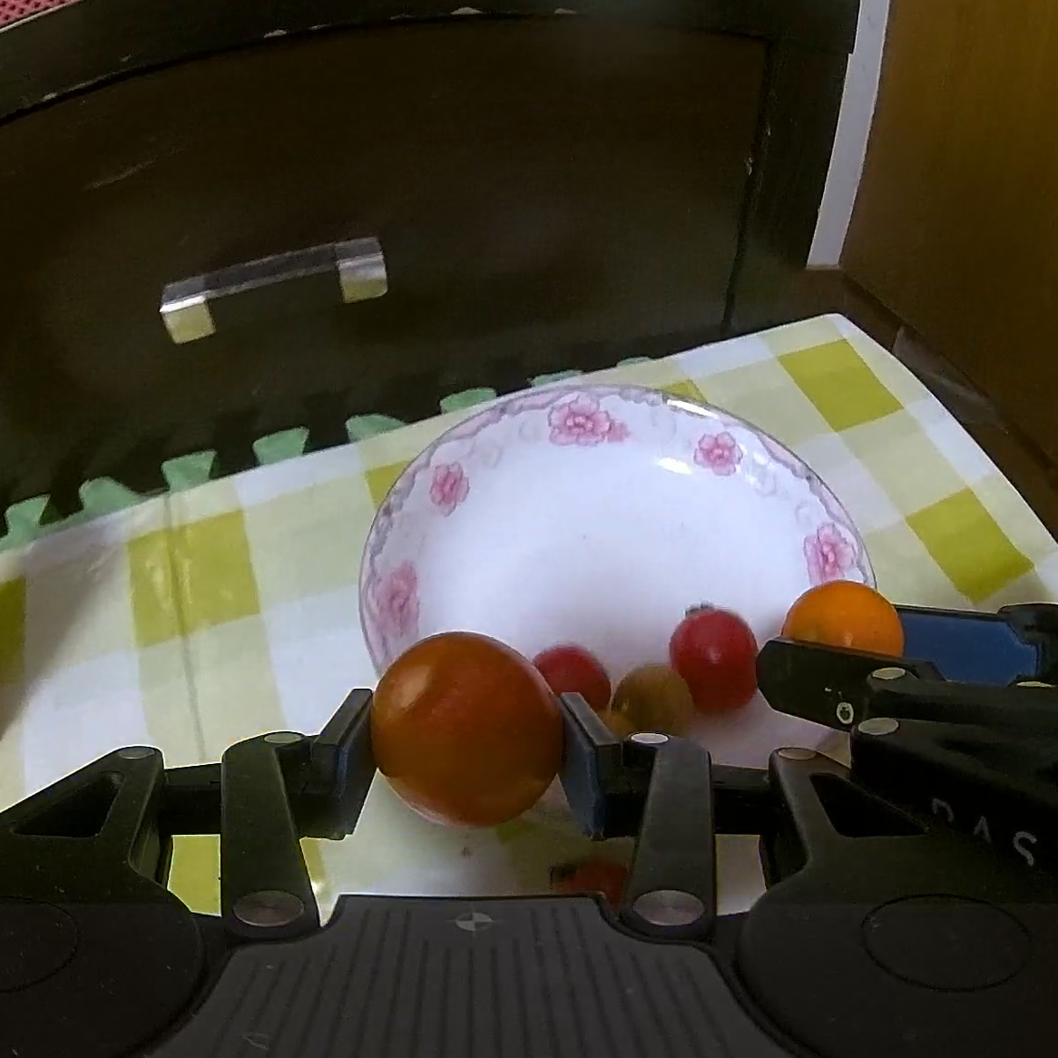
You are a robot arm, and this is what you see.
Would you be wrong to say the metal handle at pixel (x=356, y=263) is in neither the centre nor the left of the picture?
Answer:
Yes
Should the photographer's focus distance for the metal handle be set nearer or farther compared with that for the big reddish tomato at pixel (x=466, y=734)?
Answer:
Farther
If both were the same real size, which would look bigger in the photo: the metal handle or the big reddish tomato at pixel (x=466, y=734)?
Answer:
The big reddish tomato
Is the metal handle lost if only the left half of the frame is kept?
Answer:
No
